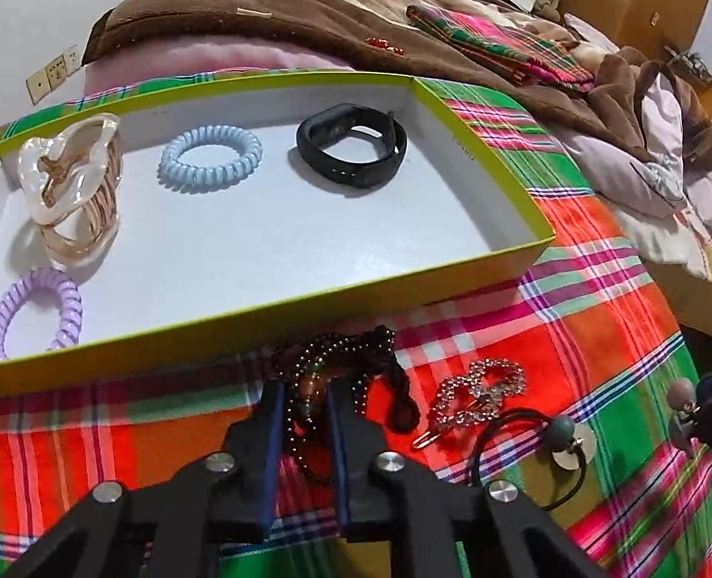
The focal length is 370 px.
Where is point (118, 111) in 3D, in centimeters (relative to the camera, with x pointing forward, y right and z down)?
(16.0, -13.1, -10.3)

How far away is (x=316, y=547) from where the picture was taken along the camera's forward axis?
0.320 ft

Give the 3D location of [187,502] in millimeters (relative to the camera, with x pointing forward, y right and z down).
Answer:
(58, -32, 42)

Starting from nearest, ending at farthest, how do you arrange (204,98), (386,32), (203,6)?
1. (204,98)
2. (203,6)
3. (386,32)

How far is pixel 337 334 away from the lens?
0.446ft

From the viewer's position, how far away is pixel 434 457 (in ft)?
0.405

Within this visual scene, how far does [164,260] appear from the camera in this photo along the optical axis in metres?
0.142

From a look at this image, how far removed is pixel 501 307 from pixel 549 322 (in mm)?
29

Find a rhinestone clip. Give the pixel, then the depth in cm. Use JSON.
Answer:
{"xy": [480, 393], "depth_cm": 13.5}

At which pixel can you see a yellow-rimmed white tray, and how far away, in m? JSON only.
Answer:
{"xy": [243, 313], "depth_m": 0.104}

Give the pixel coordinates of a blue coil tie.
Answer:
(211, 157)

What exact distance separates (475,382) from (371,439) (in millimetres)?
67

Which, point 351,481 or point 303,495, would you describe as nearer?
point 351,481

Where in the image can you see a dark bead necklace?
[345, 363]

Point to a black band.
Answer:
(352, 147)

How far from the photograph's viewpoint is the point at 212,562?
0.050 meters

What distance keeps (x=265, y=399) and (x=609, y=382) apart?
173 millimetres

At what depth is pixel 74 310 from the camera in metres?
0.115

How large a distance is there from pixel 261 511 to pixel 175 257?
0.383 feet

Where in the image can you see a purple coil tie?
(35, 315)

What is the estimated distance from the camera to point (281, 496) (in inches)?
4.15

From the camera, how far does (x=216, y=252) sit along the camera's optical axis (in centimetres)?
15.0

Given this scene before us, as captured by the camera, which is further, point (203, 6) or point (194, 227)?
point (203, 6)
